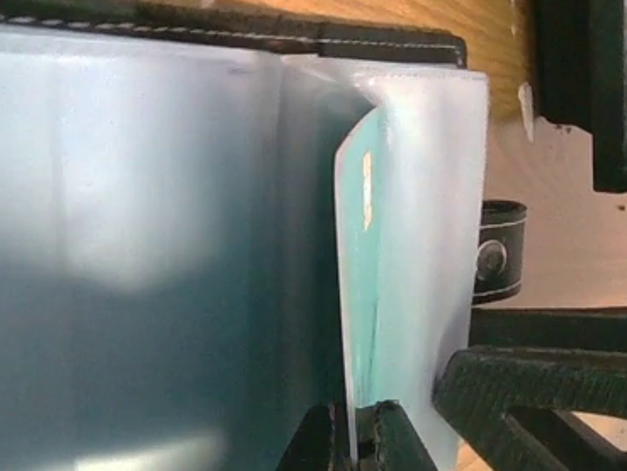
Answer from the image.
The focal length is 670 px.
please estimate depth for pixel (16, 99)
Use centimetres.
6.7

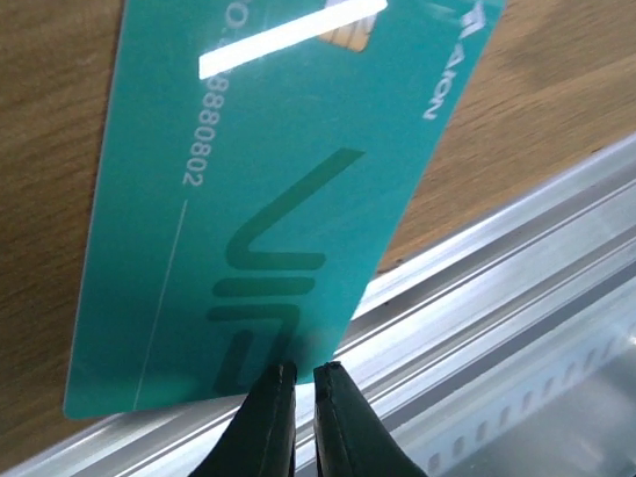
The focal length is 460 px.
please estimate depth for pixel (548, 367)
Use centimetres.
17.6

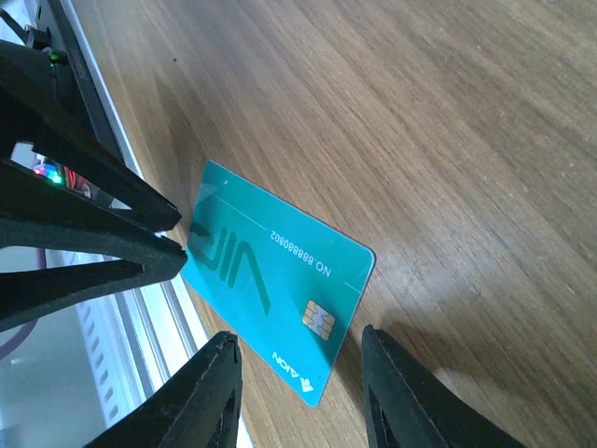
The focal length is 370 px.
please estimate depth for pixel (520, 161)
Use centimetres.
7.4

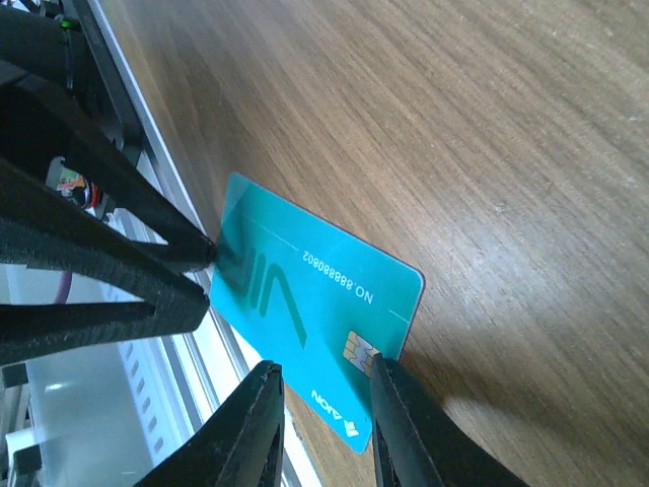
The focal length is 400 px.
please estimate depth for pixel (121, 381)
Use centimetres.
24.4

